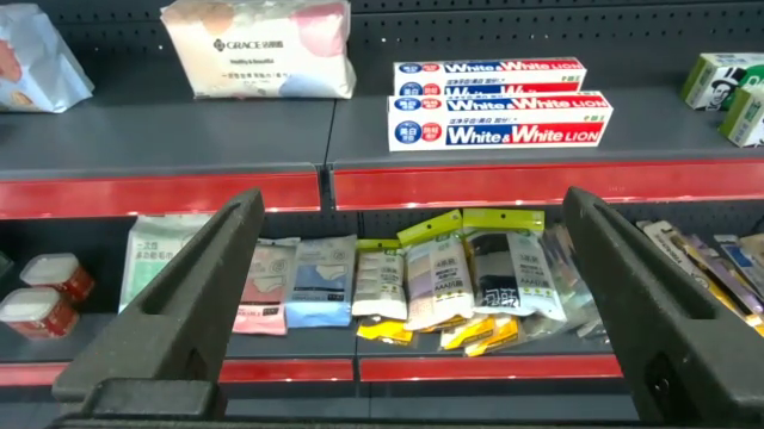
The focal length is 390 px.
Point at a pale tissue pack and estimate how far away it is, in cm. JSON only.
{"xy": [258, 48], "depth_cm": 42.2}
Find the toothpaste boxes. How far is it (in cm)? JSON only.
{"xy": [499, 120], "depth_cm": 35.3}
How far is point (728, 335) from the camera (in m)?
0.075
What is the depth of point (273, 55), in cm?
42.6
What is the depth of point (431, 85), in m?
0.419
